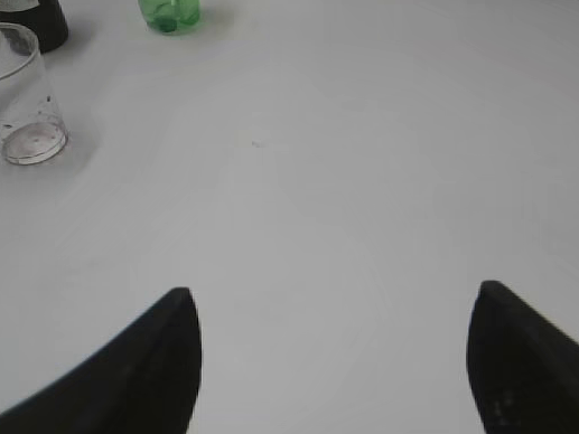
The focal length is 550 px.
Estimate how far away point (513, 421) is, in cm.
10.0
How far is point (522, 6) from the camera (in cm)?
61.4
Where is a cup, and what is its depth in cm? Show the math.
Location: (22, 97)
Endpoints: (25, 27), (25, 164)
Span in the image = 164 - 27 = 137 px
Physical span ≈ 10.4 cm
Distance = focal length * physical span / span in the image = 550 * 10.4 / 137 = 41.8 cm
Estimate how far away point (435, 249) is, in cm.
39.9
